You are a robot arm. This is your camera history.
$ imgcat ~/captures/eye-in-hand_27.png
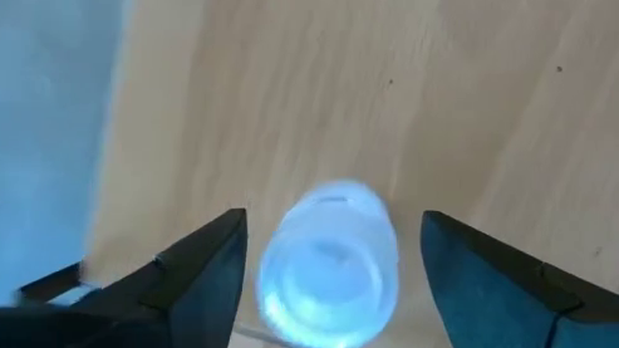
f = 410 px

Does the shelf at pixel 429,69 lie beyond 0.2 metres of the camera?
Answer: No
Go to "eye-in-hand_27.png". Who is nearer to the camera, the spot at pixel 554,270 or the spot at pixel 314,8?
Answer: Depth-wise, of the spot at pixel 554,270 and the spot at pixel 314,8, the nearer is the spot at pixel 554,270.
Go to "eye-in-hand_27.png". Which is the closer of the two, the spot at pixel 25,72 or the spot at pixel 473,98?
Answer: The spot at pixel 25,72 and the spot at pixel 473,98 differ in depth, and the closer of them is the spot at pixel 473,98.
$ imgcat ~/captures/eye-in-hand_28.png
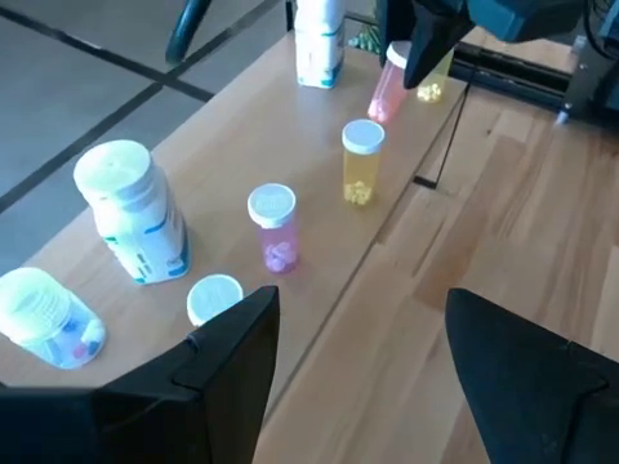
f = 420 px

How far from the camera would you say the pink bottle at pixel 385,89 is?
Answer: The picture puts the pink bottle at pixel 385,89 at a depth of 0.352 metres.
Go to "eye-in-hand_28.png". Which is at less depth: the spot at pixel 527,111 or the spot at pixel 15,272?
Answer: In the depth comparison of the spot at pixel 527,111 and the spot at pixel 15,272, the closer one is the spot at pixel 15,272.
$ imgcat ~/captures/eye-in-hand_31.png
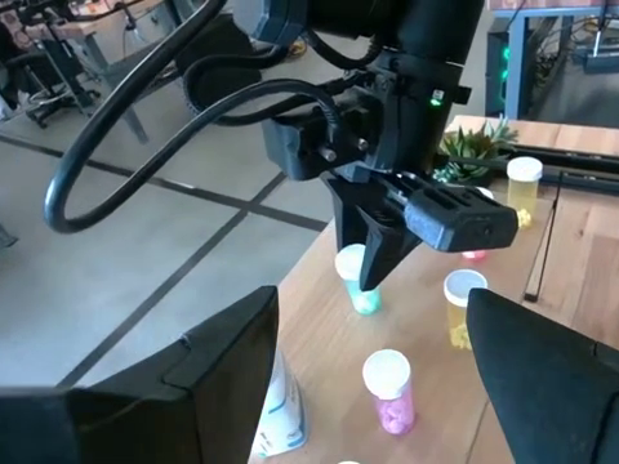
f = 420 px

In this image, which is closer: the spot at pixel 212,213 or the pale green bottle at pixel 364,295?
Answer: Of the spot at pixel 212,213 and the pale green bottle at pixel 364,295, the one in front from the camera's view is the pale green bottle at pixel 364,295.
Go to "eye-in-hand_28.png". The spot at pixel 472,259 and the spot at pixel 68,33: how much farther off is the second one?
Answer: The difference in camera distance, the spot at pixel 68,33 minus the spot at pixel 472,259, is 1.954 metres.
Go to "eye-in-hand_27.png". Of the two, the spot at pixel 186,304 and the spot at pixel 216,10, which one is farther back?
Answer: Between the spot at pixel 186,304 and the spot at pixel 216,10, the one lying at greater depth is the spot at pixel 216,10.
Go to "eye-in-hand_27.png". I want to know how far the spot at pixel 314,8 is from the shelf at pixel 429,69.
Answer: The straight-line distance between the spot at pixel 314,8 and the shelf at pixel 429,69 is 0.046 metres.
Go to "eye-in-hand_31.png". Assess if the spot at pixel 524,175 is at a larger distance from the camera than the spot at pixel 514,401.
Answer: Yes
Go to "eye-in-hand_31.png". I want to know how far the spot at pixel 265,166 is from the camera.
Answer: The spot at pixel 265,166 is at a depth of 2.626 metres.
